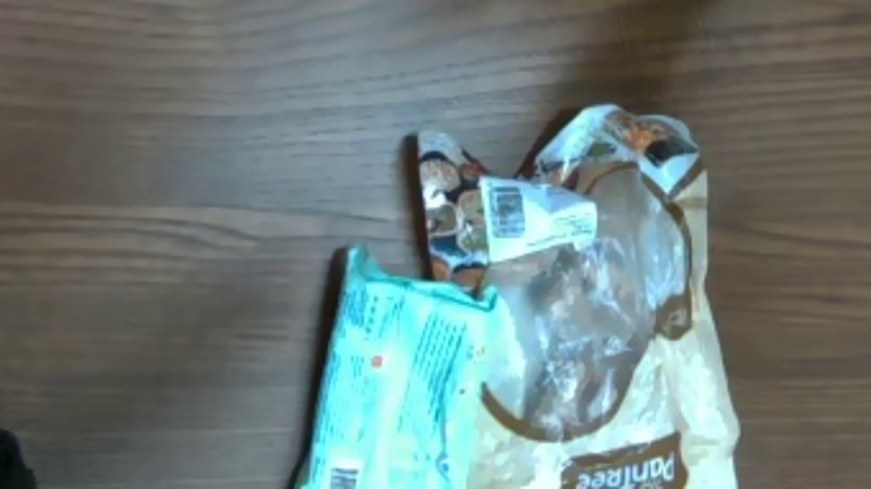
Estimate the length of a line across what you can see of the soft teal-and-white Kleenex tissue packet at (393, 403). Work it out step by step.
Real size: about 7.0 cm
Edge pixels: (320, 387), (472, 422)
Apparent size = sqrt((472 - 320)^2 + (422 - 387)^2) = 156 px
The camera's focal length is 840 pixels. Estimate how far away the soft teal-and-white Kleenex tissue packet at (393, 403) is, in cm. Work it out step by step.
Distance = focal length * real size / apparent size = 840 * 7.0 / 156 = 37.7 cm
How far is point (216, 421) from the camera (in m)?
0.37
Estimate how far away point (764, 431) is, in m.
0.44
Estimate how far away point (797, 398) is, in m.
0.45
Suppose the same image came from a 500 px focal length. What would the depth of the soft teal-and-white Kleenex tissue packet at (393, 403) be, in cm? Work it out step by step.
Distance = focal length * real size / apparent size = 500 * 7.0 / 156 = 22.4 cm
